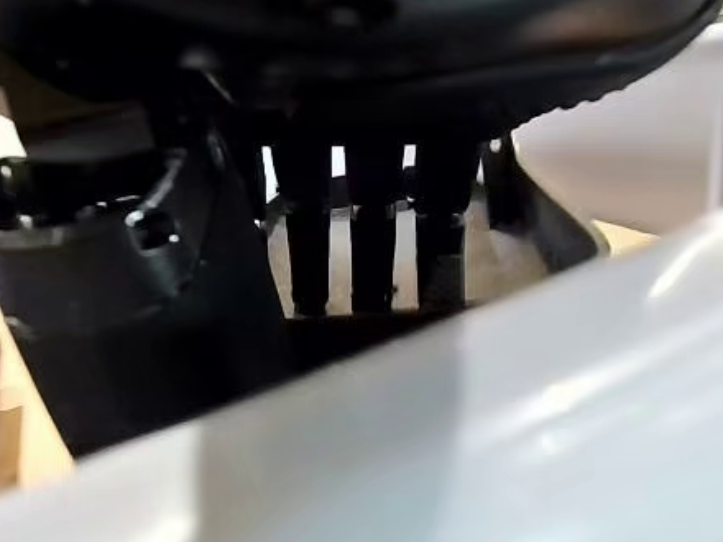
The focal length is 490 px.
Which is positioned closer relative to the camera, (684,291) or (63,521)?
(63,521)

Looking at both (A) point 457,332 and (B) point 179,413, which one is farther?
(A) point 457,332

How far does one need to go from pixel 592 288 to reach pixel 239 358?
0.070 meters

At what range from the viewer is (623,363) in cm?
8.6

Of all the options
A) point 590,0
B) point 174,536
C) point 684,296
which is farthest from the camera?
point 684,296

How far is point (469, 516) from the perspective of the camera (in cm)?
5.3

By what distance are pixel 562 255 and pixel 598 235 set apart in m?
0.026

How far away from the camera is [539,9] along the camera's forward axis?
0.073 meters

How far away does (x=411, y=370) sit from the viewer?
85 mm

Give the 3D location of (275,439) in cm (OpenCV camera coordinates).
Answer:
(-1.2, 2.4, 6.8)

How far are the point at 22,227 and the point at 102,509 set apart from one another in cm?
3.5

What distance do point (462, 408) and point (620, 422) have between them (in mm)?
21

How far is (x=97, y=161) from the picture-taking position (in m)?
0.089

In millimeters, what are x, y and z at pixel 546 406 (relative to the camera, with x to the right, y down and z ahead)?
(29, 21, 80)

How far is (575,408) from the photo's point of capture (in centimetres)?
6.8

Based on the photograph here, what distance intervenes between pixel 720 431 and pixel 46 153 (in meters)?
0.113

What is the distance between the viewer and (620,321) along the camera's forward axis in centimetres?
9.4

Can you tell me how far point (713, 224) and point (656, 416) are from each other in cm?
6.8

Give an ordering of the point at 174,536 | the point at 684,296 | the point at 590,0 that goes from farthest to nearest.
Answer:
the point at 684,296 > the point at 590,0 > the point at 174,536

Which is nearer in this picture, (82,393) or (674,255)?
(82,393)

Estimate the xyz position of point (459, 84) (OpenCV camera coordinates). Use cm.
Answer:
(1.7, -3.2, 8.8)

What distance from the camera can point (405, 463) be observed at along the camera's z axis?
0.060 meters

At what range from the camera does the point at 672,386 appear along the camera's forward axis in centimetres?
6.7
